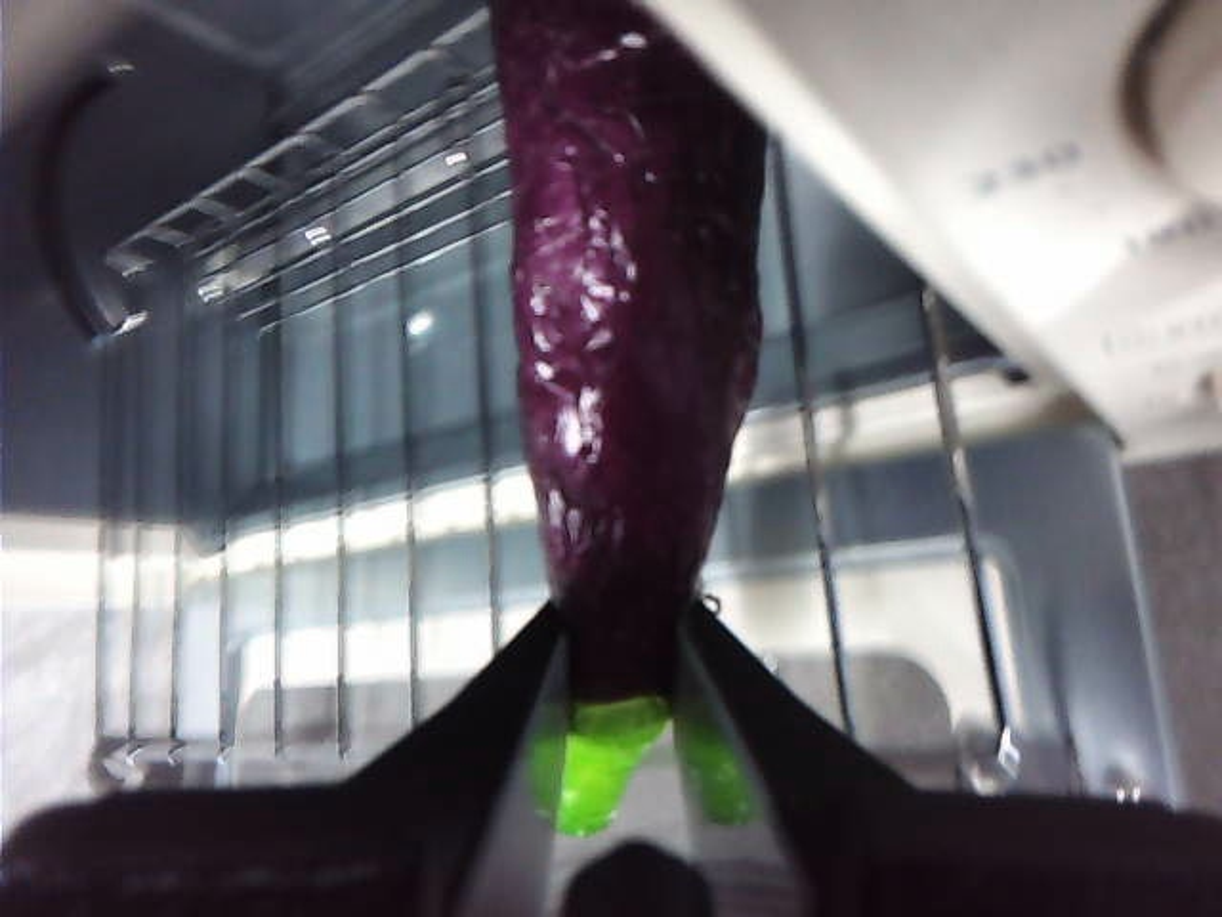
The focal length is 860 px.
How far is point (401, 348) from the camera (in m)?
0.272
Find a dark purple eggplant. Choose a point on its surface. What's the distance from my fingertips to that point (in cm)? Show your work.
Where the fingertips would meet: at (625, 622), depth ≈ 13.4 cm
Dark purple eggplant: at (634, 153), depth ≈ 9.3 cm
Ahead = object depth − fingertip depth = 9.3 − 13.4 = -4.1 cm
Right of the fingertips ≈ 0.1 cm
Down from the fingertips ≈ -5.9 cm
Total distance = √(ahead² + right² + down²) = √((-4.1)² + 0.1² + (-5.9)²) = 7.2 cm
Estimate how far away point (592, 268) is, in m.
0.097
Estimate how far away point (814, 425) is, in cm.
17.8
